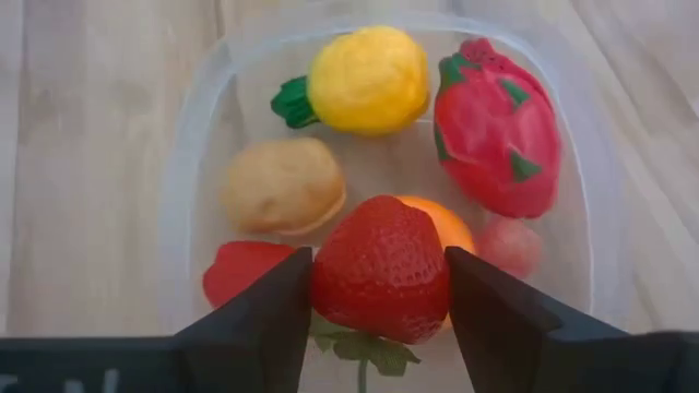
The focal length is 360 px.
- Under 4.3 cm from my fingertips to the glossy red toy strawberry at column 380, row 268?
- Yes.
